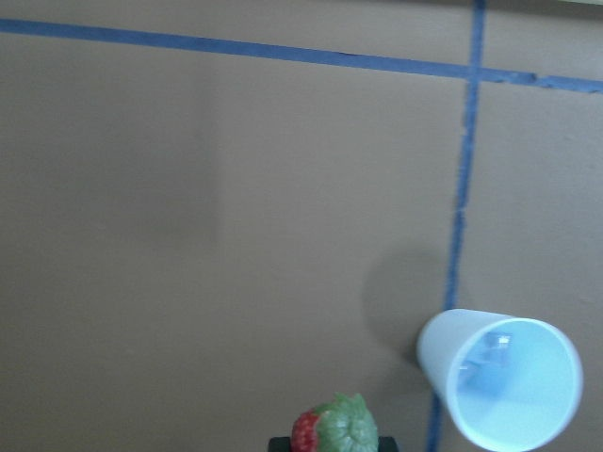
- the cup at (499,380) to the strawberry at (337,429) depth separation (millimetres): 157
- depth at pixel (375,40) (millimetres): 322
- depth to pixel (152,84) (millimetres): 311
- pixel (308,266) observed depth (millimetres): 320
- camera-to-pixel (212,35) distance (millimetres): 314
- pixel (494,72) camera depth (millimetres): 328
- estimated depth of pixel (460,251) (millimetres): 328
